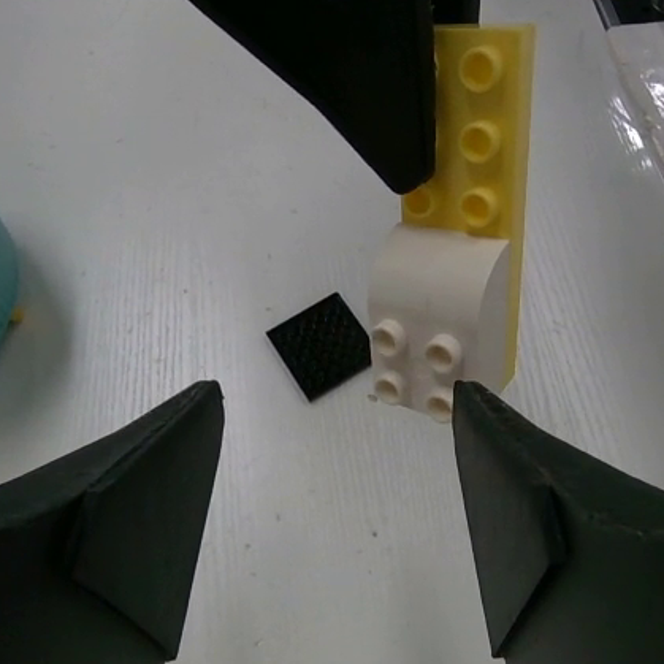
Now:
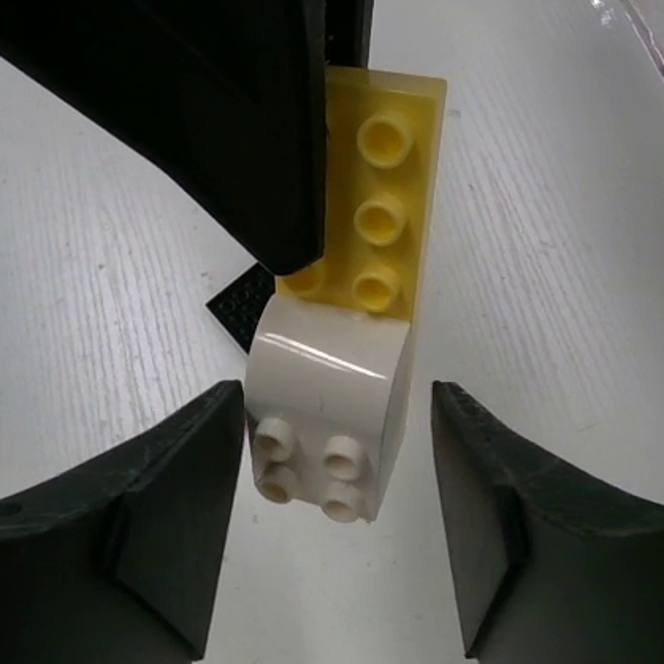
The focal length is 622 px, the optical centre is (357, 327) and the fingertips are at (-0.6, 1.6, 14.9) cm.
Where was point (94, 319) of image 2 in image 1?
[172, 331]
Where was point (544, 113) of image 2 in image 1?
[570, 219]
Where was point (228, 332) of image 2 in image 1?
[281, 357]
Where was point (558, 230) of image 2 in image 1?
[570, 314]
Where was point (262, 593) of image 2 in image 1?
[274, 582]
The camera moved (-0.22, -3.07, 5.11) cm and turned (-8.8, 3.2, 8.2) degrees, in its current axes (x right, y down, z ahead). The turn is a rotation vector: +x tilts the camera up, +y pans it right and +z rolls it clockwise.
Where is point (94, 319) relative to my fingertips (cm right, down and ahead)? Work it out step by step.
Same point in image 1: (172, 331)
Lens distortion: small
With the camera's turn undone = (172, 331) rotated by (8.8, -3.2, -8.2) degrees = (128, 264)
Shift in y = 264 − 319 = -55 px
Pixels from centre = 264 − 327 = -63 px
Depth = (focal length × move down − pixels from centre × move ahead) ÷ shift = (622 × (-3.07) − (-63) × 5.11) ÷ (-55) = (-1909.54 − (-321.93)) ÷ (-55) = -1587.61 ÷ (-55) = 28.9 cm
Right of the camera = (x − centre x) × depth ÷ focal length = (94 − 357) × 28.9 ÷ 622 = -12.2 cm
Down from the camera = (y − centre y) × depth ÷ focal length = (319 − 327) × 28.9 ÷ 622 = -0.4 cm
From the fingertips = (right, down, depth) − fingertips = (-12.2, -0.4, 28.9) − (-0.6, 1.6, 14.9) = (-11.6, -2.0, 14.0) cm
Would closing now pinch that exact spot? no
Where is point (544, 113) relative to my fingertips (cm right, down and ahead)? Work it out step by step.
Same point in image 1: (570, 219)
Lens distortion: small
With the camera's turn undone = (570, 219) rotated by (8.8, -3.2, -8.2) degrees = (515, 92)
Shift in x = 515 − 544 = -29 px
Pixels from centre = 515 − 357 = 158 px
Depth = (focal length × move right − pixels from centre × move ahead) ÷ shift = (622 × (-0.22) − 158 × 5.11) ÷ (-29) = (-136.84 − 807.38) ÷ (-29) = -944.22 ÷ (-29) = 32.6 cm
Right of the camera = (x − centre x) × depth ÷ focal length = (544 − 357) × 32.6 ÷ 622 = 9.8 cm
Down from the camera = (y − centre y) × depth ÷ focal length = (113 − 327) × 32.6 ÷ 622 = -11.2 cm
From the fingertips = (right, down, depth) − fingertips = (9.8, -11.2, 32.6) − (-0.6, 1.6, 14.9) = (10.4, -12.8, 17.7) cm
Would closing now pinch that exact spot? no
